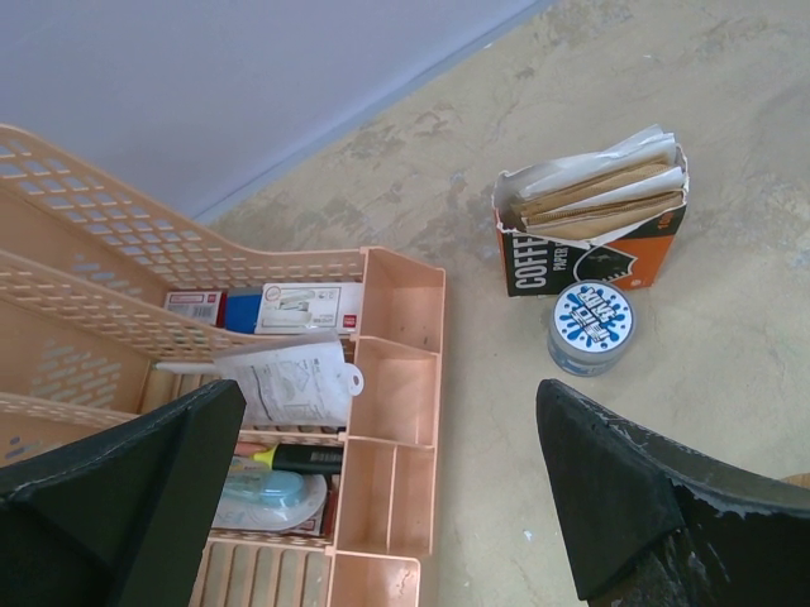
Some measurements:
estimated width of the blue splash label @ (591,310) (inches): 2.3
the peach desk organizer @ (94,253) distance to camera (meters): 0.452
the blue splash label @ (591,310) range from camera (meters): 0.392
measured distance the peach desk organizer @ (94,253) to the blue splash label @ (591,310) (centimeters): 44.5
